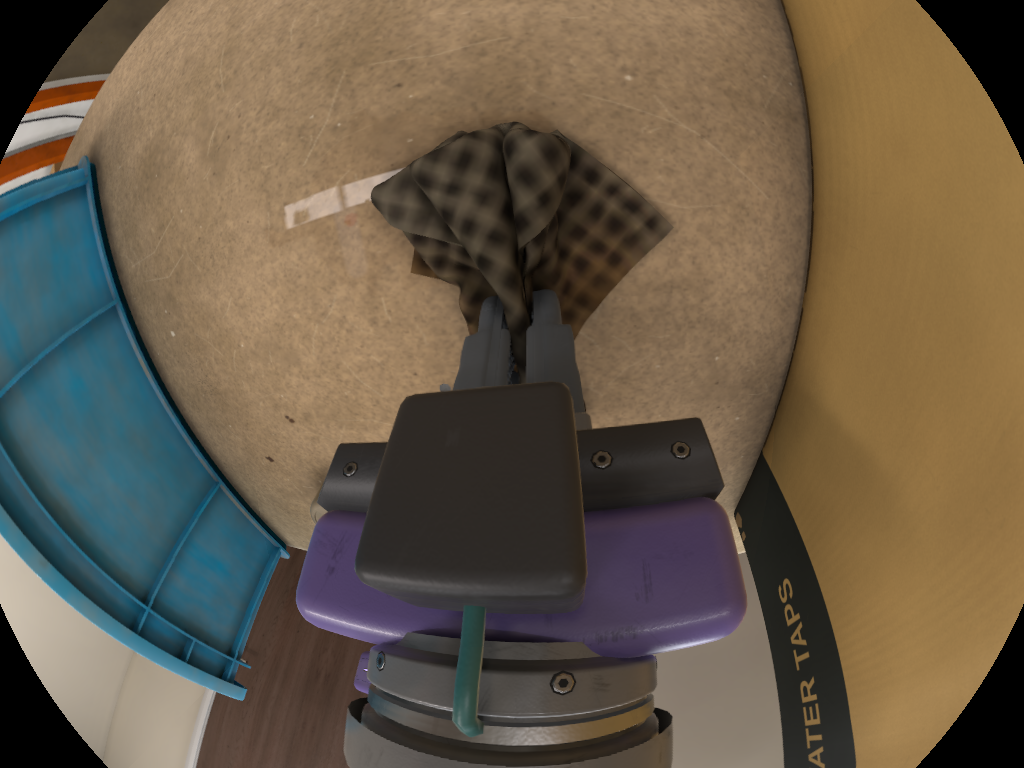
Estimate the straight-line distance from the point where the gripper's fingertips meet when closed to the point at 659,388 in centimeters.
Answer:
8.8

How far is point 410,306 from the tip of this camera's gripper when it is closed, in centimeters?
5.8

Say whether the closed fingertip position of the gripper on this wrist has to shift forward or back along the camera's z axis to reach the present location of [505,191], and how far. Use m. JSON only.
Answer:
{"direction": "back", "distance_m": 0.047}

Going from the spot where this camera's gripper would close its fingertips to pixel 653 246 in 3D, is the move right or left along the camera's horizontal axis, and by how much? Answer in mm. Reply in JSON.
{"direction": "right", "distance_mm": 58}

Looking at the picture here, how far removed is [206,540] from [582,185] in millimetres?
463

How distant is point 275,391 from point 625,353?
0.233 meters

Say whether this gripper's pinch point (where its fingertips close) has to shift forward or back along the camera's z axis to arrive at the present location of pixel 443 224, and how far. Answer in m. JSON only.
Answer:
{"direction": "back", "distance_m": 0.032}

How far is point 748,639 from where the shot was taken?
2.502ft

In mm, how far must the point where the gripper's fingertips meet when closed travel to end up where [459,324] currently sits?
33

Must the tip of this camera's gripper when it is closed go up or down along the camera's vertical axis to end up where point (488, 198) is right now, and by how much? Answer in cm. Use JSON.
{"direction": "up", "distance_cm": 3.4}

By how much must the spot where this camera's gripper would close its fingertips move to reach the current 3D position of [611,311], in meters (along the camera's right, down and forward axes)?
(0.043, -0.004, 0.001)

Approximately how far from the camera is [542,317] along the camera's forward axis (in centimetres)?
12.7

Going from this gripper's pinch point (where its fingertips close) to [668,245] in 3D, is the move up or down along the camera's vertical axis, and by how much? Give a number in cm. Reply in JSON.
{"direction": "up", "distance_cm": 3.3}

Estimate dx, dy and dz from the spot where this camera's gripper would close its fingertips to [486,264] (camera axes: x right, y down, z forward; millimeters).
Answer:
(-15, -12, -39)

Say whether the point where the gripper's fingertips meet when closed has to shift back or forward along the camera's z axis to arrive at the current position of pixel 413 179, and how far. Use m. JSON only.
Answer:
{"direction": "back", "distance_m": 0.043}

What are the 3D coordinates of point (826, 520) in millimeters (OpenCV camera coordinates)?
(170, 74, 113)

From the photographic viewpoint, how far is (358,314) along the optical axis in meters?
0.165

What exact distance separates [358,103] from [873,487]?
289mm

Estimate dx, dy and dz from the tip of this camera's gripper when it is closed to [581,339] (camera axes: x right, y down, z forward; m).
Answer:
(0.030, 0.009, 0.010)

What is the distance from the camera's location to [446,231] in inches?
4.88
